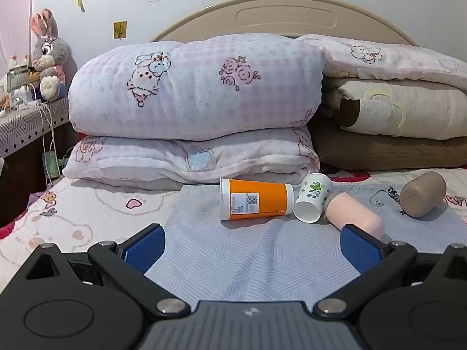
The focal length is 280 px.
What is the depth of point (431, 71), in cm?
64.6
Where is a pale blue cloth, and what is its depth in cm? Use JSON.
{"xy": [257, 259], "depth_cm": 41.6}
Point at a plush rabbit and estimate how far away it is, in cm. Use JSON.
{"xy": [49, 53], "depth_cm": 102.3}
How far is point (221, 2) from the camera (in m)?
1.001
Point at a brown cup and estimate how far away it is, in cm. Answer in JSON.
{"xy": [423, 193], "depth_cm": 46.6}
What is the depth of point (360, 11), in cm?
95.7
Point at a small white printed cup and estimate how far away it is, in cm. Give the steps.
Location: (313, 197)
Edges: (299, 191), (324, 203)
Size in the image = sqrt((324 - 299)^2 + (203 - 191)^2) = 28 px
Actual size ≈ 5.4 cm
Distance = focal length * actual size / size in the image = 280 * 5.4 / 28 = 54.0 cm
